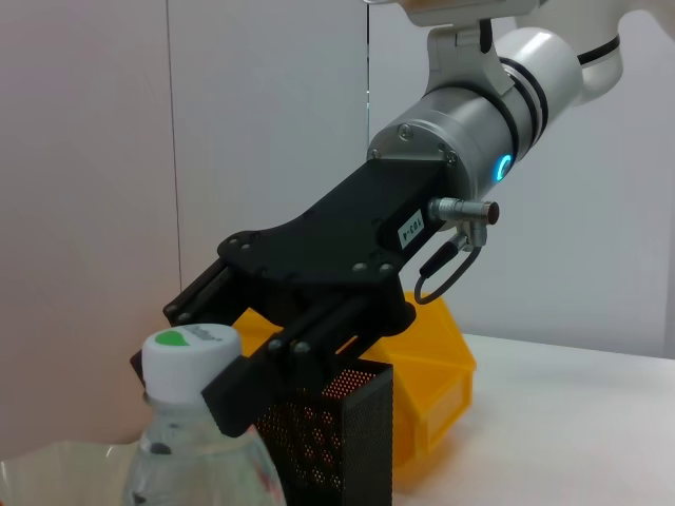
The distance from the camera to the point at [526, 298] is 88.1cm.
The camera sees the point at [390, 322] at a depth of 23.7cm.
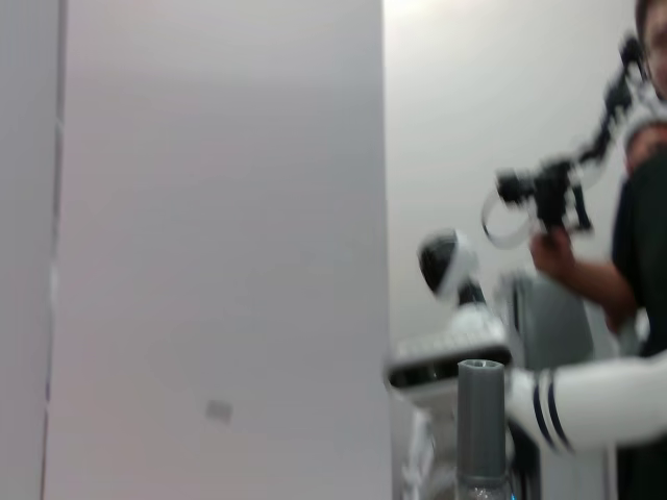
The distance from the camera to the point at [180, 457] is 73.8cm.
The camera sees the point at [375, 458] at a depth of 74.7cm.
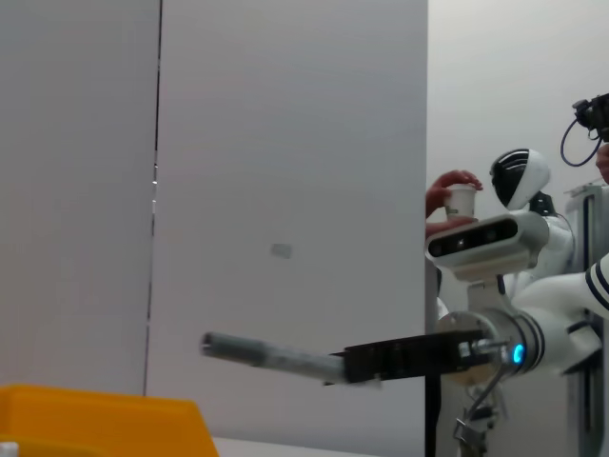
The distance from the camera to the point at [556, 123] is 254.9cm.
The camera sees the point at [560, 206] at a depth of 247.4cm.
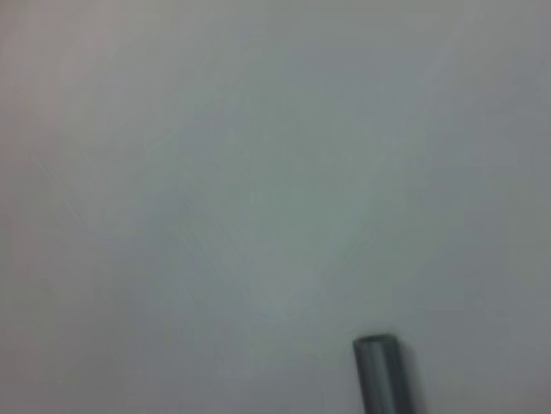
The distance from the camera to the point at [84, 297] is 21.4cm.
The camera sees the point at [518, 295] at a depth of 19.3cm.
